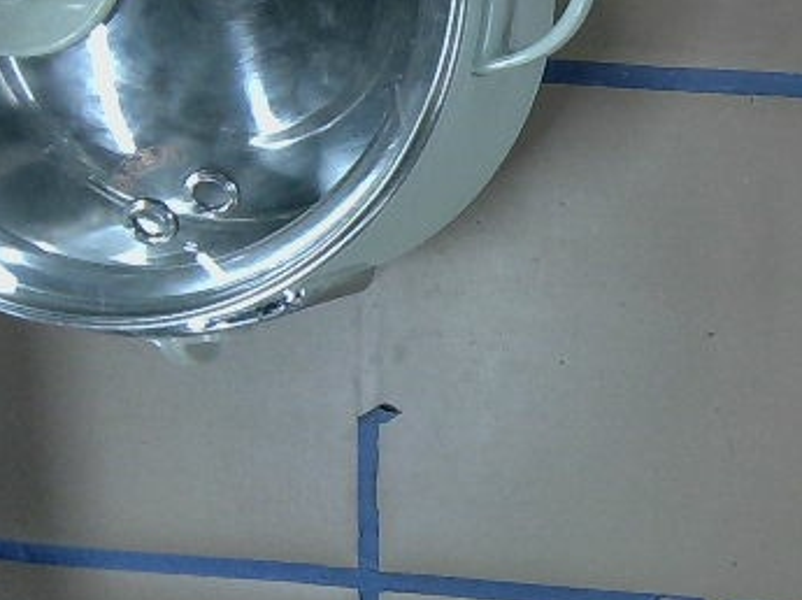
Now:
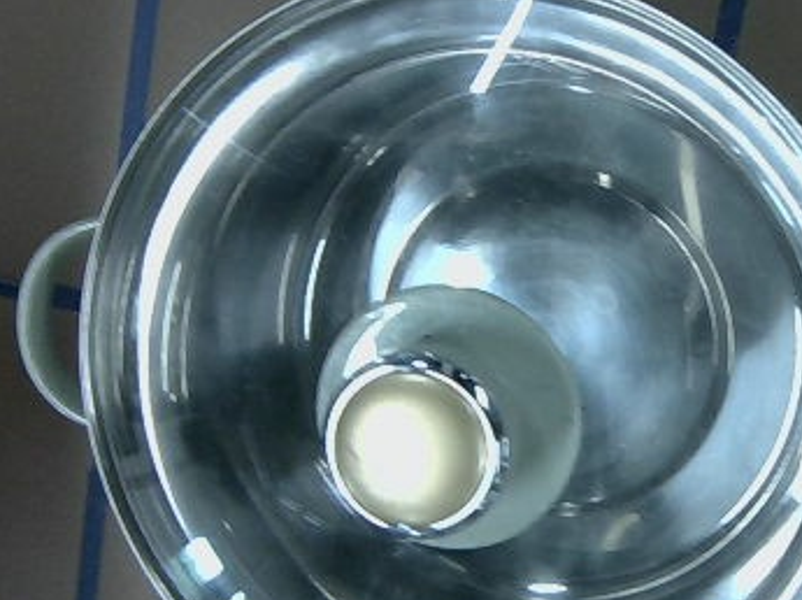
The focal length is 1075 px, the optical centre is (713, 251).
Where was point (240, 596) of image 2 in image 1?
out of view
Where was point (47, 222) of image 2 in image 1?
out of view
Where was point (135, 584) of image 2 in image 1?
out of view
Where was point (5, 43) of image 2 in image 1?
out of view
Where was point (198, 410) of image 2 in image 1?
out of view
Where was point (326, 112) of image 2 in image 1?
out of view
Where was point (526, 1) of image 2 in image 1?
out of view
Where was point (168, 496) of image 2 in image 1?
out of view
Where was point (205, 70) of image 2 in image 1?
out of view
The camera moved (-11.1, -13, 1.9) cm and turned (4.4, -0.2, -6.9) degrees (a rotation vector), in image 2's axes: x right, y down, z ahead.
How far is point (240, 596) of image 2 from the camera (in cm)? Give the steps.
Match in image 1: out of view, so can't triangulate
Depth by eye ≈ 33.4 cm
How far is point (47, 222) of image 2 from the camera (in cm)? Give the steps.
Match in image 1: out of view, so can't triangulate
Depth by eye ≈ 46.4 cm
